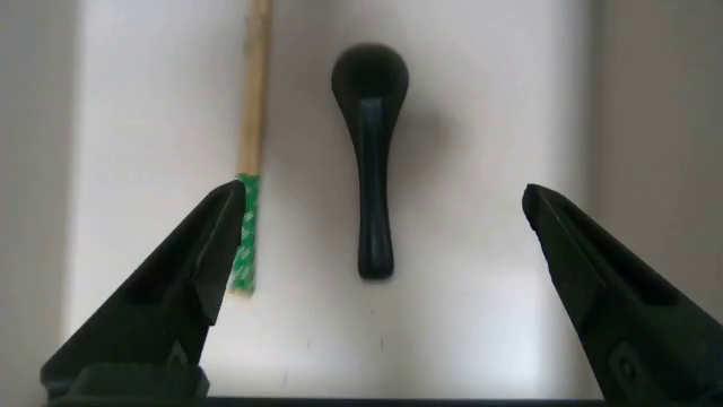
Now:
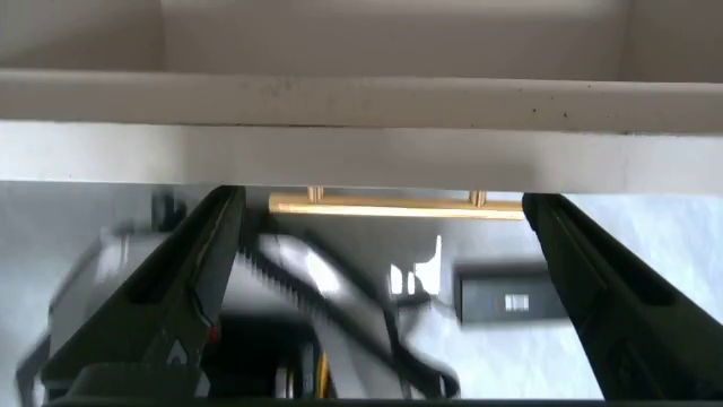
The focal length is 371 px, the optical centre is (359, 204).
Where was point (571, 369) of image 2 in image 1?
out of view
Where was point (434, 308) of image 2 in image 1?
out of view
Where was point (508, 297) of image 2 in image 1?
out of view
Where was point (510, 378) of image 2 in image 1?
out of view
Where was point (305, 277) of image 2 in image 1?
out of view
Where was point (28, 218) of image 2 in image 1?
out of view
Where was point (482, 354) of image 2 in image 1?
out of view
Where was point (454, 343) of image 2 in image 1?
out of view
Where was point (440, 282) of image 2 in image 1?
out of view
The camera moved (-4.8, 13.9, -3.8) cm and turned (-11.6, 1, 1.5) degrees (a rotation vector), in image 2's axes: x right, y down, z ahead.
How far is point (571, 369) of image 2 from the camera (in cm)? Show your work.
Same point in image 1: out of view, so can't triangulate
Estimated depth: about 75.0 cm
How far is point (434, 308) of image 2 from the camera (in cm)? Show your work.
Same point in image 1: out of view, so can't triangulate
Estimated depth: about 75.1 cm
